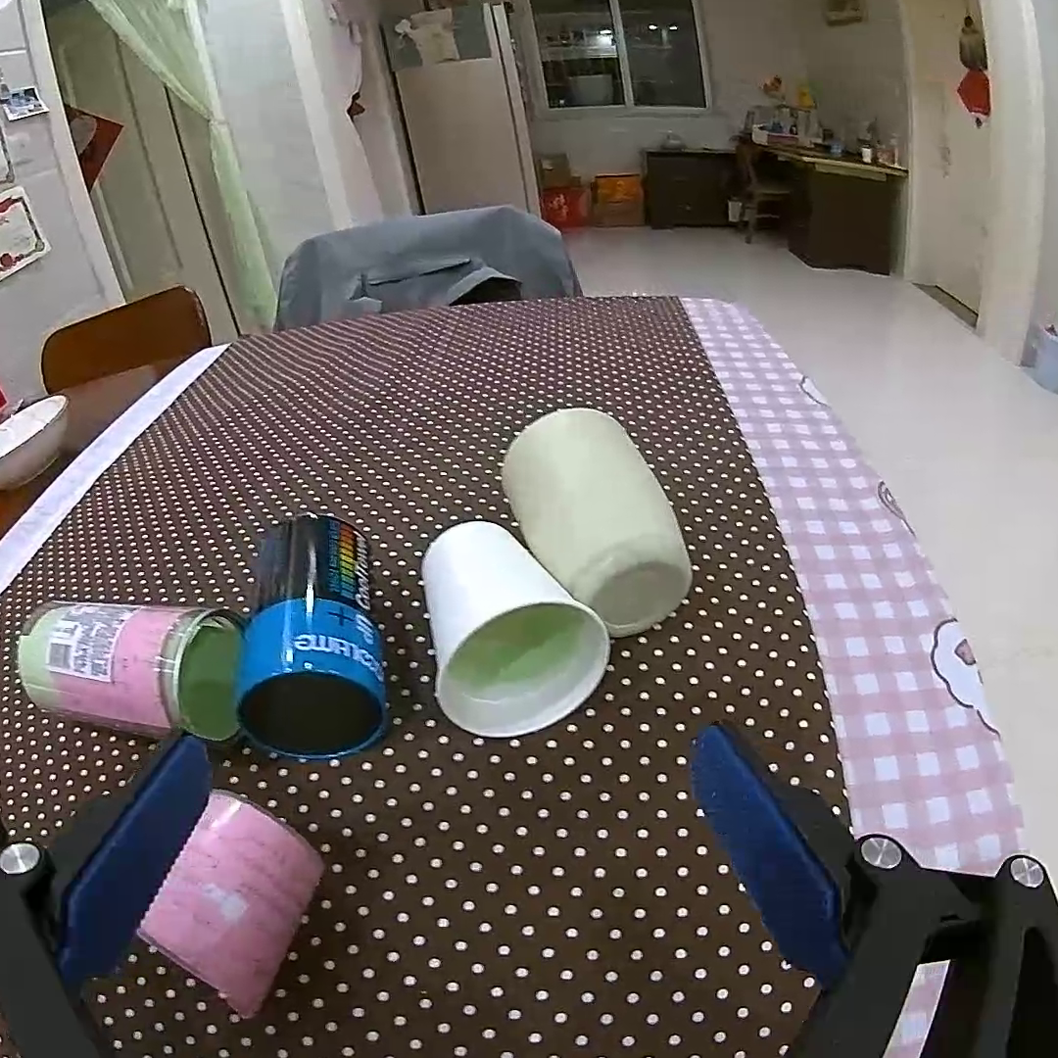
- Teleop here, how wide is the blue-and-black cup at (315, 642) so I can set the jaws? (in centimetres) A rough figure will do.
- Roughly 6cm.
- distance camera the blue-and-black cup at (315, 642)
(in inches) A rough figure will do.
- Roughly 10in.
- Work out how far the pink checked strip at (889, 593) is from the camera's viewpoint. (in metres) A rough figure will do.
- Roughly 0.27m.
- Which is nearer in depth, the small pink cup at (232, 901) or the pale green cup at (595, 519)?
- The small pink cup.
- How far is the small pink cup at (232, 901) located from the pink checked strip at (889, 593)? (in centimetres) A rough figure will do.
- Roughly 35cm.
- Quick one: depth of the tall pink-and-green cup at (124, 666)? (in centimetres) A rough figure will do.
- Roughly 25cm.
